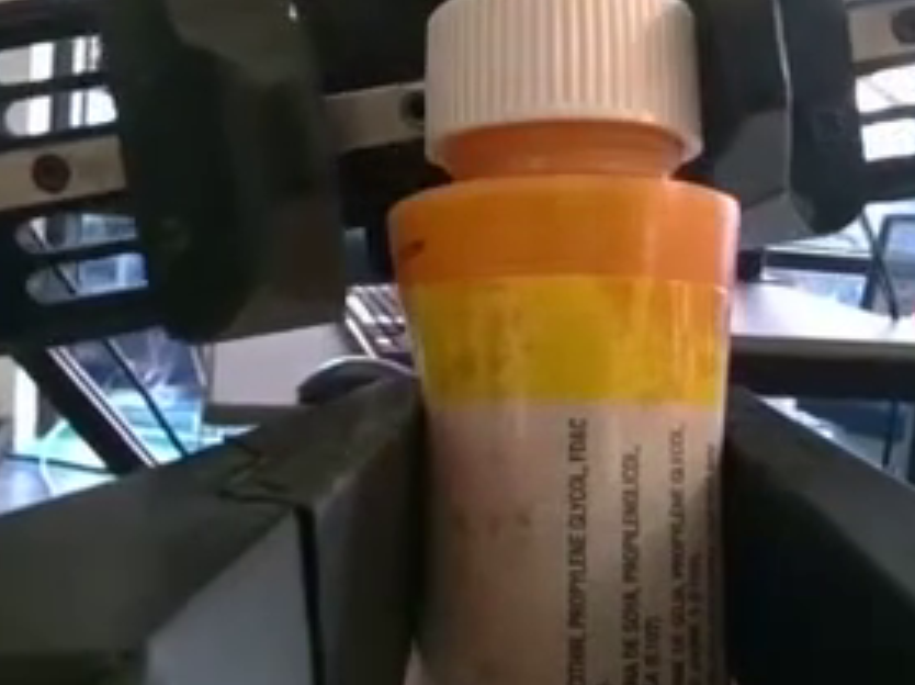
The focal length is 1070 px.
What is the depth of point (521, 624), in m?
0.089
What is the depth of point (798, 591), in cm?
7.8
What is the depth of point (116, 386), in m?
0.662
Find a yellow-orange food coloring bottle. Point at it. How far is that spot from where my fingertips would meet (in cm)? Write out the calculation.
Where the fingertips would meet: at (574, 419), depth ≈ 10.9 cm
Yellow-orange food coloring bottle: at (571, 307), depth ≈ 8.9 cm
Forward = object depth - fingertip depth = 8.9 - 10.9 = -2.0 cm
Right of the fingertips ≈ -0.2 cm
Down from the fingertips ≈ -1.3 cm
Total distance = √(forward² + right² + down²) = √((-2.0)² + (-0.2)² + (-1.3)²) = 2.4 cm
